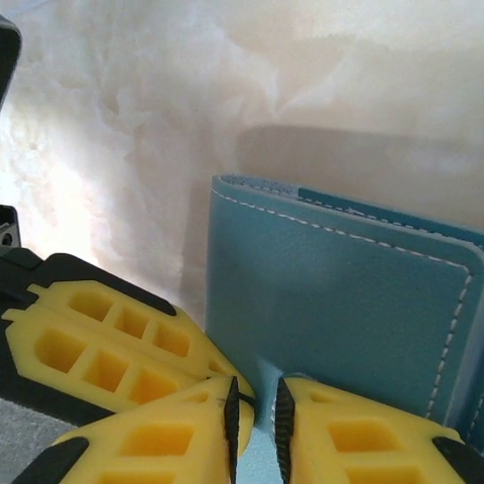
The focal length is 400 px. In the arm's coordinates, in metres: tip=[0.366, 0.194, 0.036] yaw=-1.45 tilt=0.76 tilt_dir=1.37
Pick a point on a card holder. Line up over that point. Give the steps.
Card holder: pixel (403, 310)
Where the gripper would land: (281, 383)
Error right in the picture ≈ 0.029 m
Error up in the picture ≈ 0.027 m
Picture right, in the arm's axes = (cos(yaw), sin(yaw)) = (cos(-1.45), sin(-1.45)) = (0.121, -0.993)
Picture up, in the arm's axes = (-sin(yaw), cos(yaw)) = (0.993, 0.121)
Move = error right × picture right + error up × picture up = 0.029 × (0.121, -0.993) + 0.027 × (0.993, 0.121) = (0.030, -0.026) m
Goal = tip + move = (0.366, 0.194) + (0.030, -0.026) = (0.396, 0.168) m
Distance to move = √(0.030² + (-0.026)²) = 0.040 m
Lined up to begin with (within 0.02 m)? 0.040 ≥ 0.02, so no
